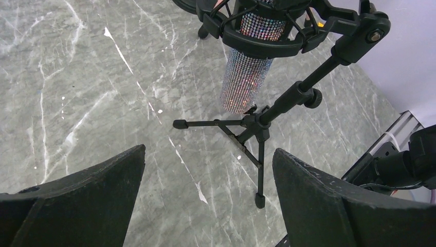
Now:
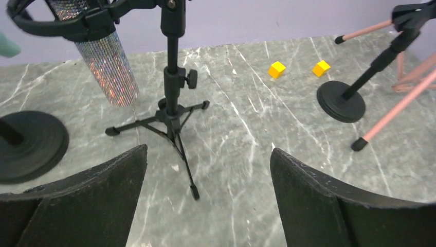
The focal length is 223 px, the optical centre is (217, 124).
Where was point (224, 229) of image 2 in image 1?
[29, 105]
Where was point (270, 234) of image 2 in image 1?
[90, 108]
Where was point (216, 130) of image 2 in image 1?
[26, 10]
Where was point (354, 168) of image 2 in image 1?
[198, 52]
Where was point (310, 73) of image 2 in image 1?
out of view
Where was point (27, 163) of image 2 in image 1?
out of view
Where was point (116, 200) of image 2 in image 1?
on the gripper
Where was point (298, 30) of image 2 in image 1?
out of view
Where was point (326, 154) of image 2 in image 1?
[170, 39]
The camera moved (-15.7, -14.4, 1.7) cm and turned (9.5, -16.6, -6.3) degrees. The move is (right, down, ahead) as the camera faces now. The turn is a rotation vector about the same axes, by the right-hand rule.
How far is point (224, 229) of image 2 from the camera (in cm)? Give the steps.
In image 1: (29, 105)
Lens distortion: small
With the camera's turn undone = (29, 105) rotated by (-9.5, 16.6, 6.3) degrees = (121, 128)
Disparity in x = 121 - 224 = -103 px
Pixels from centre = 121 - 217 = -96 px
Depth = (focal length · move right - pixels from centre · move ahead) / disparity = (223 · (-15.7) - (-96) · 1.7) / (-103) = (-3501.1 - (-163.2)) / (-103) = -3337.9 / (-103) = 32.4 cm
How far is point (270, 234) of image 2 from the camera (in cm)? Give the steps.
In image 1: (90, 108)
Lens distortion: small
With the camera's turn undone = (90, 108) rotated by (-9.5, 16.6, 6.3) degrees = (166, 136)
Disparity in x = 166 - 270 = -104 px
Pixels from centre = 166 - 217 = -51 px
Depth = (focal length · move right - pixels from centre · move ahead) / disparity = (223 · (-15.7) - (-51) · 1.7) / (-104) = (-3501.1 - (-86.7)) / (-104) = -3414.4 / (-104) = 32.8 cm
